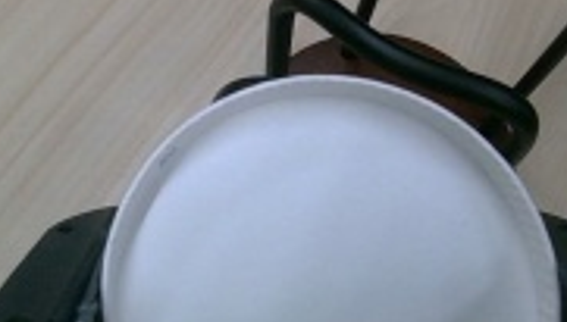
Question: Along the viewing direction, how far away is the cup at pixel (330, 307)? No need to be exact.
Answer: 0.08 meters

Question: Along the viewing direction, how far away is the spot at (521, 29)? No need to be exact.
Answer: 0.32 meters

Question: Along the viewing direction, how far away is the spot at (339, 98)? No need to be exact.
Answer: 0.08 meters

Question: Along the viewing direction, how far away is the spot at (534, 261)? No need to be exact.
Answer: 0.08 meters

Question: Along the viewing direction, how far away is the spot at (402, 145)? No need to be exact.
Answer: 0.08 meters

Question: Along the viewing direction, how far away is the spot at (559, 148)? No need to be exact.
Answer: 0.29 meters

